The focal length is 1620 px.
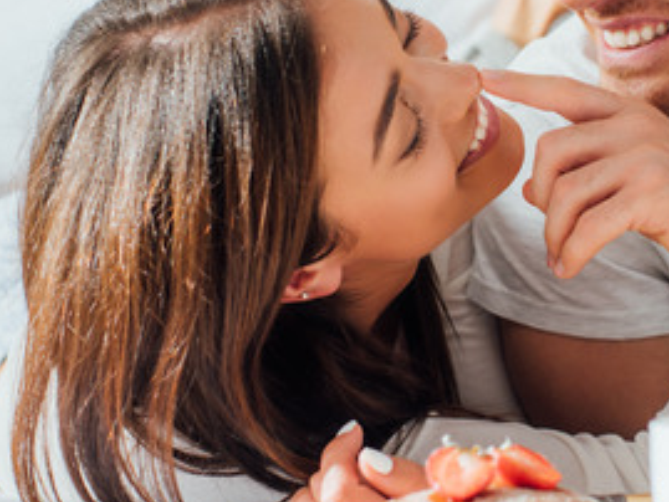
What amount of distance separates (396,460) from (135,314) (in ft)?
0.68

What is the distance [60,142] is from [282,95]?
19cm

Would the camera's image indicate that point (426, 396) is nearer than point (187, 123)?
No

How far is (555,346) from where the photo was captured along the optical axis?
1.47 metres

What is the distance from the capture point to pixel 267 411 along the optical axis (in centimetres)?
123

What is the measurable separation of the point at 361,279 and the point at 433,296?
15 centimetres

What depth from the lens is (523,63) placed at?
174 centimetres

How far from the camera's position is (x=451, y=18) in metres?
2.20

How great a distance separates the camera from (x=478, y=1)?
2.23 m

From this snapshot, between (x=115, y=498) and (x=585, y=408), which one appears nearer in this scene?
(x=115, y=498)

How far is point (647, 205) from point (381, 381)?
0.93 ft

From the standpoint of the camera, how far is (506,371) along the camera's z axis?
1542mm

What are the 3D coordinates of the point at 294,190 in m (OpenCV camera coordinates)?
(-0.03, -0.04, 1.15)

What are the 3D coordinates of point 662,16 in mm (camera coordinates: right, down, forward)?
(306, -219, 1481)

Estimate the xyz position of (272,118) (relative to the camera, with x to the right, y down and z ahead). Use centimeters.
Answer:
(-4, -9, 114)

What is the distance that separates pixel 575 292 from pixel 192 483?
41cm

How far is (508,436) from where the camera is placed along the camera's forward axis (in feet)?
3.99

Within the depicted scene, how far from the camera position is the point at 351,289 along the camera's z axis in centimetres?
137

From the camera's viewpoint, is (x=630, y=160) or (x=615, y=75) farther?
(x=615, y=75)

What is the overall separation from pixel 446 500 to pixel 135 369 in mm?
372

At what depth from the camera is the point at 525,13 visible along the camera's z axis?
2.13 metres
